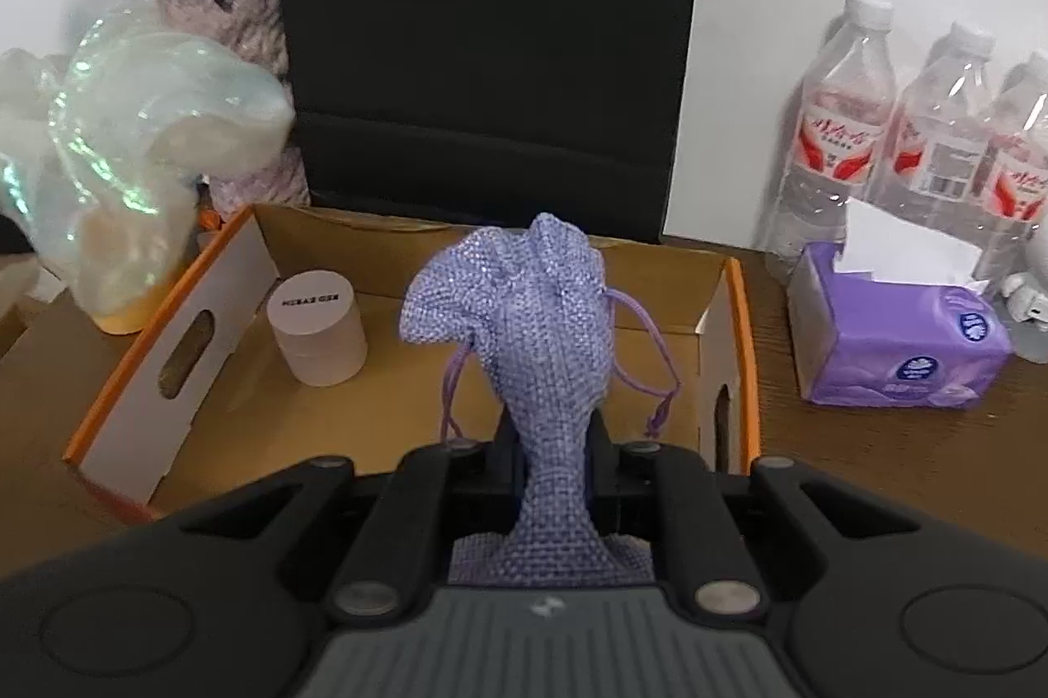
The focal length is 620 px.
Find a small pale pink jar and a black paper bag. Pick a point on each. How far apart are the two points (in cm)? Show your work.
Small pale pink jar: at (317, 330), depth ≈ 33.7 cm
Black paper bag: at (492, 9), depth ≈ 31.1 cm
Gap across the image ≈ 20.5 cm
Depth gap = 33.7 - 31.1 = 2.6 cm
Straight-line distance = √(gap across the image² + depth gap²) = √(20.5² + 2.6²) = 20.7 cm
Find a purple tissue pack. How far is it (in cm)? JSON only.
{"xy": [896, 339], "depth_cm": 32.3}
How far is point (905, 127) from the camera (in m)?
0.362
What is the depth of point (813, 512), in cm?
7.2
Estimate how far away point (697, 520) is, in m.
0.072
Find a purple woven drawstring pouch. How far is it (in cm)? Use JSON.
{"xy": [529, 306], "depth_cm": 14.1}
